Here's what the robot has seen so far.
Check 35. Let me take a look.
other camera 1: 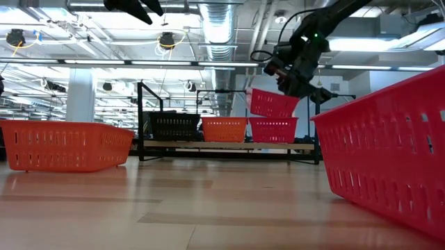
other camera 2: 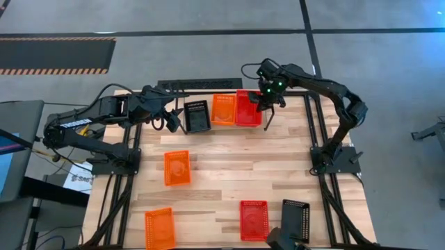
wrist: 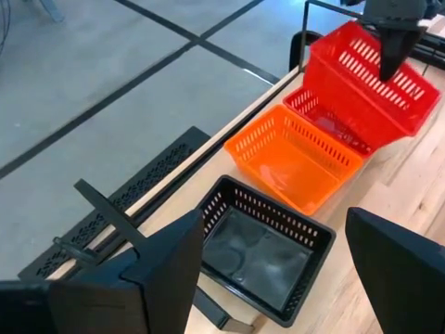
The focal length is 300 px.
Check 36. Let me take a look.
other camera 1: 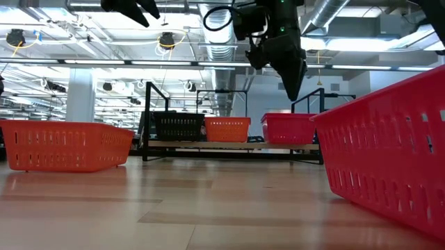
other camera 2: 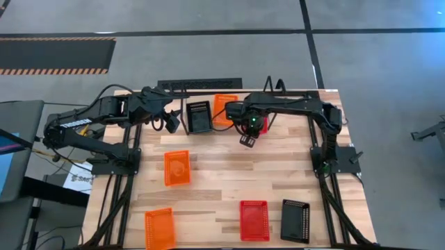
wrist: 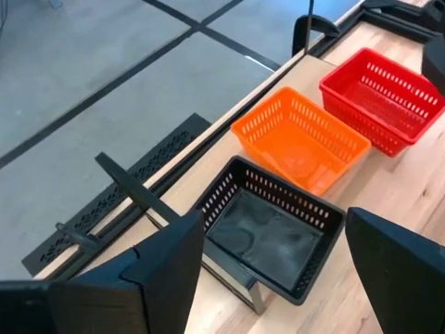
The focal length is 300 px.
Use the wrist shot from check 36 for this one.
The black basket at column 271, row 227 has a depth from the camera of 39.1 cm.
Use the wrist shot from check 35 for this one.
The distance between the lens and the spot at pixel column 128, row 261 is 6.9 cm.
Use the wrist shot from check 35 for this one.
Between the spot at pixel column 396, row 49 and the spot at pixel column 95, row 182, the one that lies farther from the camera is the spot at pixel column 95, row 182.
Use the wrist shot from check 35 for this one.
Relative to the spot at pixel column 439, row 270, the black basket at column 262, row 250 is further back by 33.1 cm.
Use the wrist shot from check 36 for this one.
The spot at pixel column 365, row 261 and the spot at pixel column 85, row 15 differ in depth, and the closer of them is the spot at pixel column 365, row 261.
